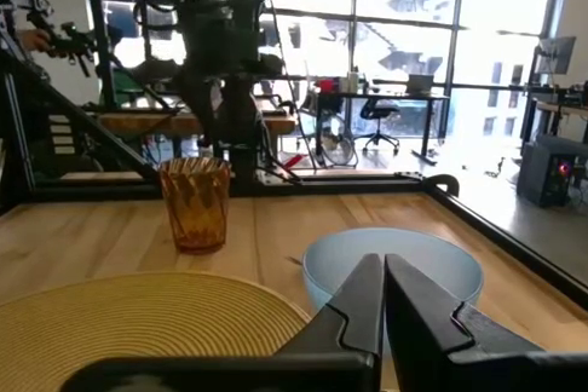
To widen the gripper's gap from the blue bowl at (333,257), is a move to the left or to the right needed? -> Right
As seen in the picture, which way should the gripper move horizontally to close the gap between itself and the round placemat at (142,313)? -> Left
